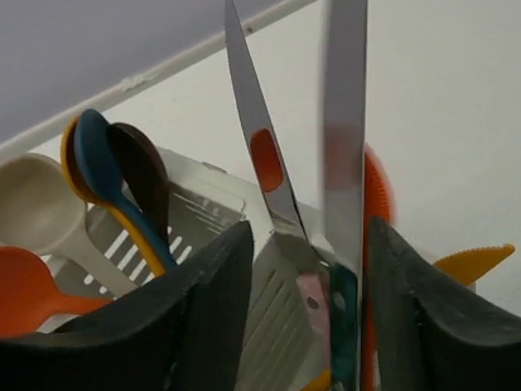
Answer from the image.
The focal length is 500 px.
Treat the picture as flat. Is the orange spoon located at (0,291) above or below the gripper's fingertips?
below
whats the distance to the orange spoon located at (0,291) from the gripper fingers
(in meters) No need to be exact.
0.13m
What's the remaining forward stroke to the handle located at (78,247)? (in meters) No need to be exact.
0.04m
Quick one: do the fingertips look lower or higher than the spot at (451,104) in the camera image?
lower
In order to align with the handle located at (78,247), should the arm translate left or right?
left
